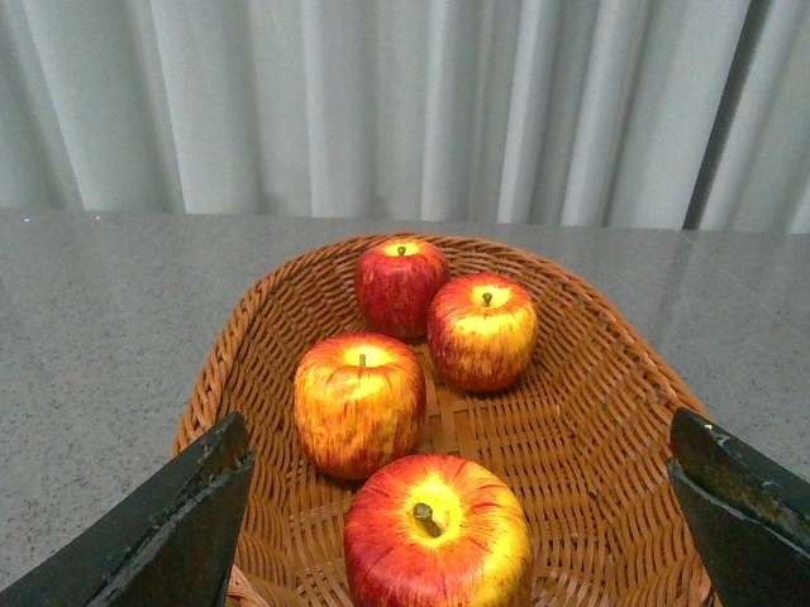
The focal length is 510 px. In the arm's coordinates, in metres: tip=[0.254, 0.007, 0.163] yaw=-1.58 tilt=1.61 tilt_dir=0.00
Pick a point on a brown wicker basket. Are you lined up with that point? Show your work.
Brown wicker basket: at (255, 305)
Where the gripper would land if it went straight down: below the image
Offset right in the image ~ -0.102 m
Offset up in the image ~ 0.205 m
Image right, in the arm's axes = (cos(yaw), sin(yaw)) = (cos(-1.58), sin(-1.58)) = (-0.009, -1.000)
Image up, in the arm's axes = (-sin(yaw), cos(yaw)) = (1.000, -0.009)
Move = offset right * image right + offset up * image up = -0.102 * (-0.009, -1.000) + 0.205 * (1.000, -0.009) = (0.206, 0.100) m
New position = tip + move = (0.254, 0.007) + (0.206, 0.100) = (0.460, 0.107) m
Distance to move = sqrt(0.206**2 + 0.100**2) = 0.229 m
Lined up (within 0.02 m)? 0.229 >= 0.02, so no
